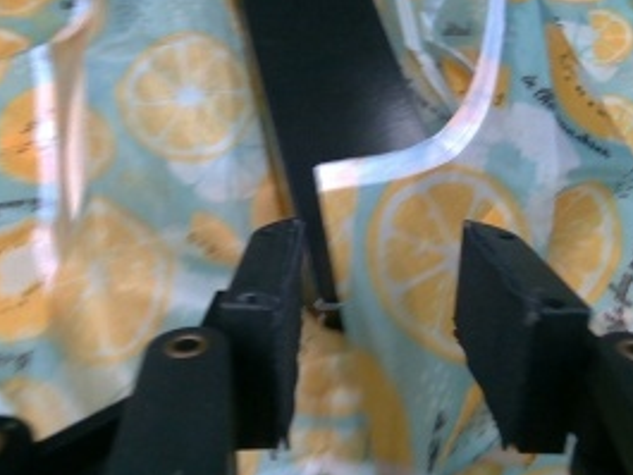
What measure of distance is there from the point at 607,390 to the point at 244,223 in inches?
5.54

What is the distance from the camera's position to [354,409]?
6.36 inches

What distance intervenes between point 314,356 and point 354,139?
0.07 metres

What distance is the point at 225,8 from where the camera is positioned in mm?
209

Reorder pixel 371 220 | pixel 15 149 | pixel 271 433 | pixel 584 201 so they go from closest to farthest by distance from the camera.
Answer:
pixel 271 433, pixel 371 220, pixel 584 201, pixel 15 149

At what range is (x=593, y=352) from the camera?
6.8cm

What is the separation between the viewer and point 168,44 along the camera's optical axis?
0.20 meters

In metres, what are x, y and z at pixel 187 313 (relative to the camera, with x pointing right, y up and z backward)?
(-0.043, -0.025, -0.174)

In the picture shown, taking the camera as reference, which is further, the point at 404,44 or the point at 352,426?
the point at 404,44

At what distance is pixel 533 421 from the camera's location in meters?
0.07

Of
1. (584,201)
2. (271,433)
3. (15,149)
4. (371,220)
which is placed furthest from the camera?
(15,149)

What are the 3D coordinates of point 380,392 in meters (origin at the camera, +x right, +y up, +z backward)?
(0.018, -0.042, -0.142)

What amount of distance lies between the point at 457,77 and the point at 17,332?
195 millimetres

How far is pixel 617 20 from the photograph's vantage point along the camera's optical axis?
0.23 metres

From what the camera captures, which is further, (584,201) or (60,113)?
(60,113)

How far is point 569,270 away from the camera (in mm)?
176

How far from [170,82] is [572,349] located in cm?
16.9

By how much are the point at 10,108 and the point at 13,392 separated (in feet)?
0.38

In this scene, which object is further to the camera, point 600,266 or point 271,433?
point 600,266

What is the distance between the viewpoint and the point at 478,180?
0.17 metres

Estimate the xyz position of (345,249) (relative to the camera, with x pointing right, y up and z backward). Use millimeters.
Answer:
(9, -3, -153)

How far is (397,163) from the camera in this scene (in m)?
0.16

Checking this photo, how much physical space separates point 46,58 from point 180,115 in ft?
0.27
